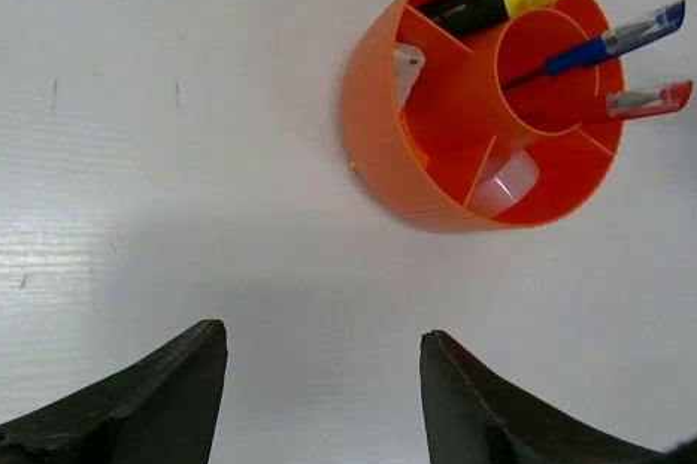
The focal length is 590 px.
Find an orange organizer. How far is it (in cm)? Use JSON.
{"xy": [444, 143], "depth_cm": 33.7}
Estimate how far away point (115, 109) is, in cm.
32.4
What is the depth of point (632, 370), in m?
0.458
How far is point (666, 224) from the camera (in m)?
0.468
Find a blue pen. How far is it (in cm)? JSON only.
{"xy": [663, 21], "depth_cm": 26.4}
